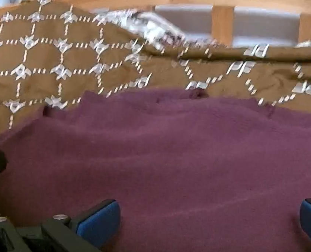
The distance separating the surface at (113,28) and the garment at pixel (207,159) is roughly 41.8 centimeters.
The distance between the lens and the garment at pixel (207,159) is 23.9 centimeters.
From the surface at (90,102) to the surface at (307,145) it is 28.1 centimeters.
